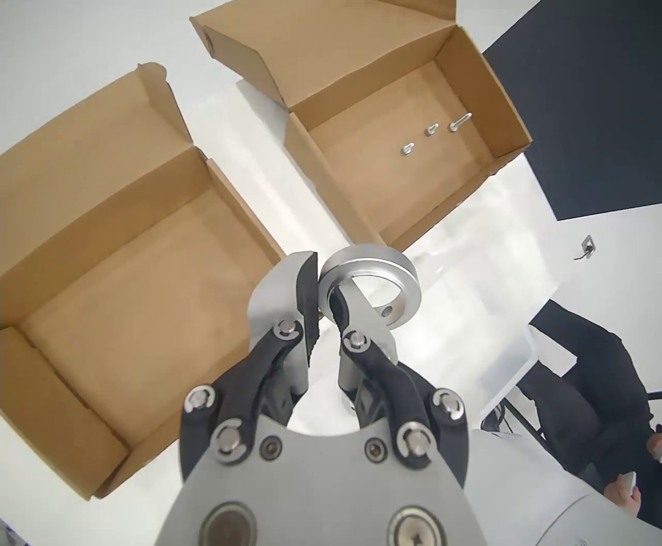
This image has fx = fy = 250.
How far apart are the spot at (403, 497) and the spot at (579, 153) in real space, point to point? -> 123.7 centimeters
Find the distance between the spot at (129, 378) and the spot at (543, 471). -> 60.2 centimeters
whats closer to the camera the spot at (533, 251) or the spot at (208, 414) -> the spot at (208, 414)
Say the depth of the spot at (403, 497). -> 5.1 centimeters
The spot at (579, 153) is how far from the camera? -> 78.2 centimeters
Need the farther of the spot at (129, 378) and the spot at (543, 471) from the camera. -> the spot at (543, 471)
